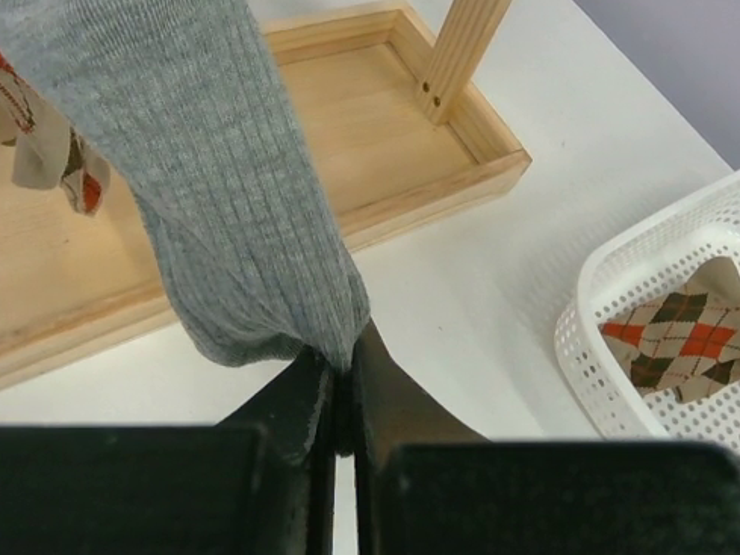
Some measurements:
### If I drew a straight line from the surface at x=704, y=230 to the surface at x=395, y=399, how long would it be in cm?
That's roughly 64.1 cm.

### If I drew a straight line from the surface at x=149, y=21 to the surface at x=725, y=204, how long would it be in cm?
That's roughly 64.9 cm.

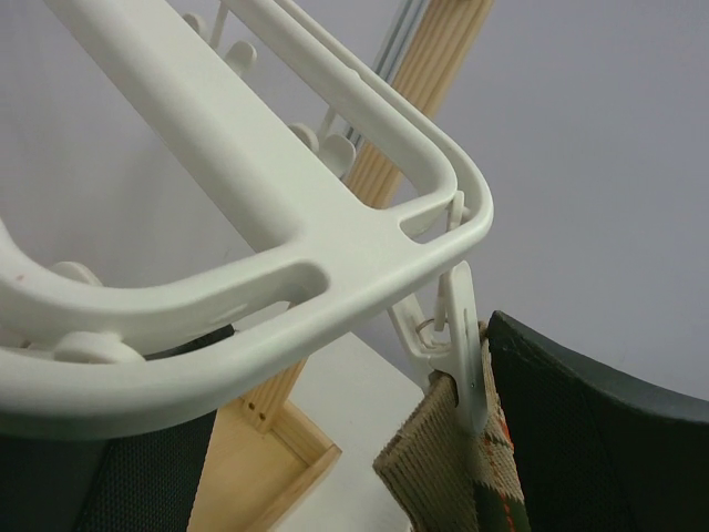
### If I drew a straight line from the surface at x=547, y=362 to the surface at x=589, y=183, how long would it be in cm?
That's roughly 68.5 cm.

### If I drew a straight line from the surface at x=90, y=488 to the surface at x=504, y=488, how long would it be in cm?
That's roughly 10.2 cm.

